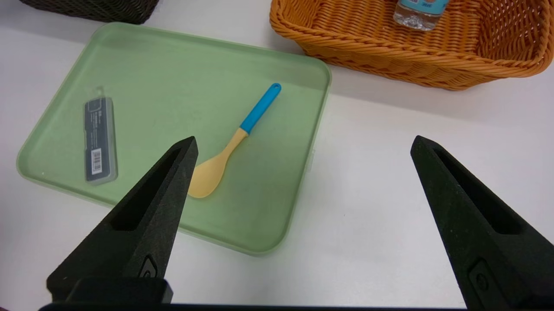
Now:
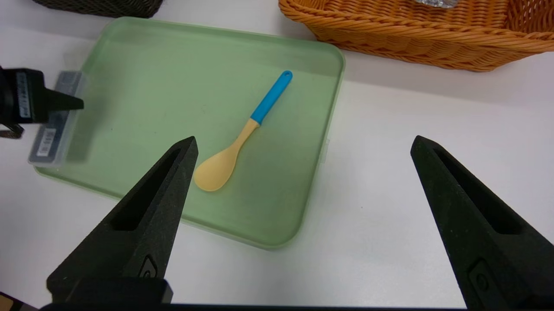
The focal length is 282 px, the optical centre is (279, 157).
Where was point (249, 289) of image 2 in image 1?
[235, 293]
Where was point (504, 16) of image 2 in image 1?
[476, 41]
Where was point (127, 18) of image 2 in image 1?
[118, 23]
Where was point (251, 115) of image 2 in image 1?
[240, 125]
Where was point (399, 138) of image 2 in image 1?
[381, 148]
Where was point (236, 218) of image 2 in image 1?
[224, 224]
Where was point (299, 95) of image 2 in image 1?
[287, 107]
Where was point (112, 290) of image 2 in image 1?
on the gripper
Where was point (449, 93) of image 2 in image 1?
[427, 109]
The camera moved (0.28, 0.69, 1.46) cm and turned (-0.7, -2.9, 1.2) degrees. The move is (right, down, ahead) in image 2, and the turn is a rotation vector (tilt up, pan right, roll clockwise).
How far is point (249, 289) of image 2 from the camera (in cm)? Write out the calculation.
In image 1: (235, 293)
Lens distortion: small
Without the rotation = (235, 293) rotated by (0.7, 2.9, -1.2) degrees = (253, 289)
Disparity in x = 253 − 249 = 4 px, too small to triangulate
Estimated depth ≈ 29.5 cm
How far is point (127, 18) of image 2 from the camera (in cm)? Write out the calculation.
In image 1: (118, 23)
Lens distortion: small
Without the rotation = (118, 23) rotated by (0.7, 2.9, -1.2) degrees = (133, 26)
Disparity in y = 26 − 18 = 8 px, too small to triangulate
Estimated depth ≈ 44.5 cm
